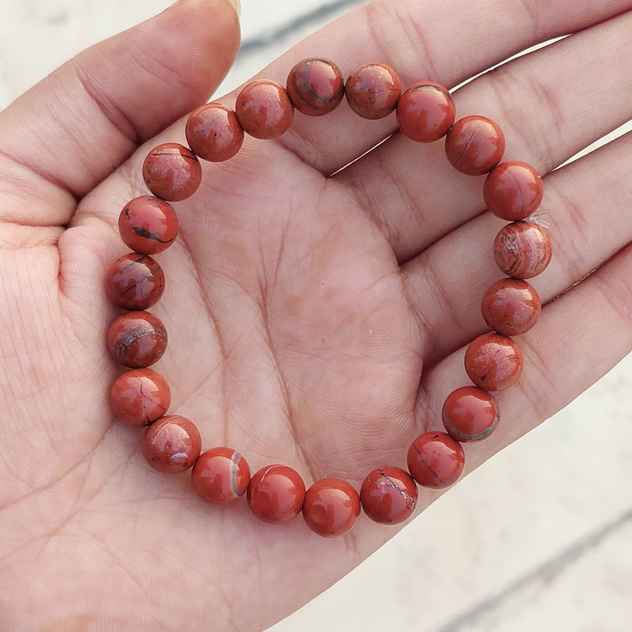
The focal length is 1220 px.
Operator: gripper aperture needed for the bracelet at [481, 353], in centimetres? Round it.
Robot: Looks like 6 centimetres.
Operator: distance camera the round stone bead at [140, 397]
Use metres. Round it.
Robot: I'd estimate 0.16 metres.
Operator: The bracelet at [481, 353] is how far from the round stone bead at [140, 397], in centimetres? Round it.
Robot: approx 5 centimetres
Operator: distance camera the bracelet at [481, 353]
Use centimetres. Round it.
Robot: Its depth is about 16 centimetres.
